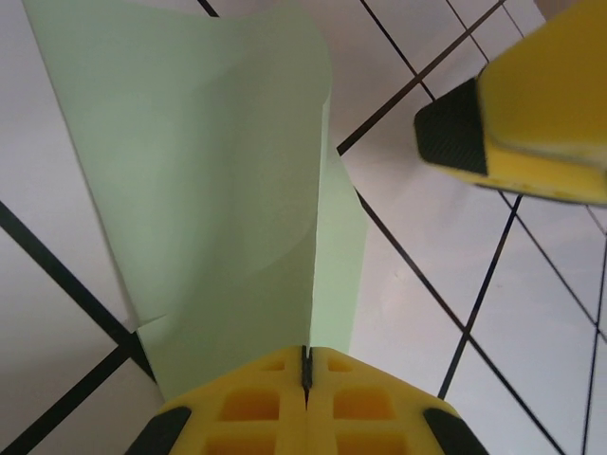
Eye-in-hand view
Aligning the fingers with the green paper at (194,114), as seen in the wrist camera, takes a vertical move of 5cm up.
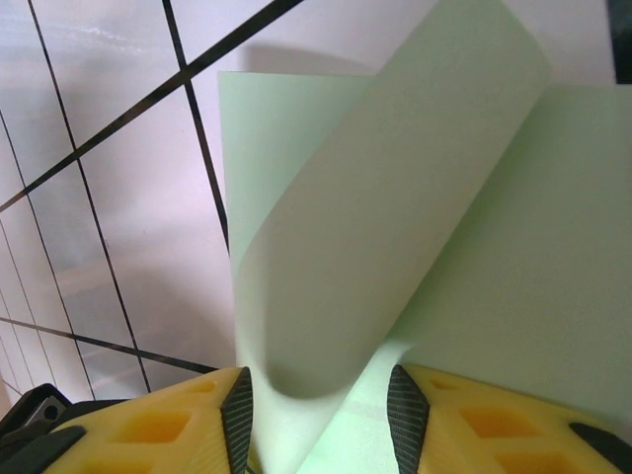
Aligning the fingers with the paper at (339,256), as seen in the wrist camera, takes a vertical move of 3cm up.
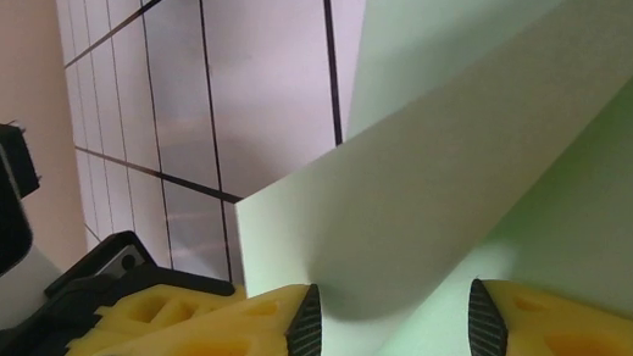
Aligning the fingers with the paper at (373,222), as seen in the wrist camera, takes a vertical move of 1cm up.
